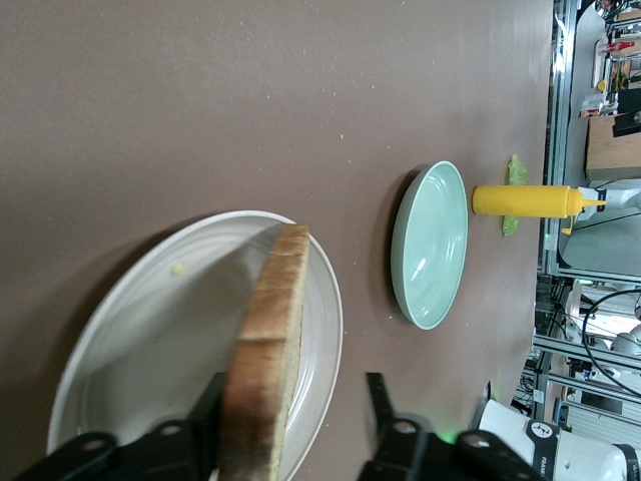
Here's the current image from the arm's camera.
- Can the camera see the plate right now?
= yes
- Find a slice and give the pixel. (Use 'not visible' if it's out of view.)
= (271, 342)
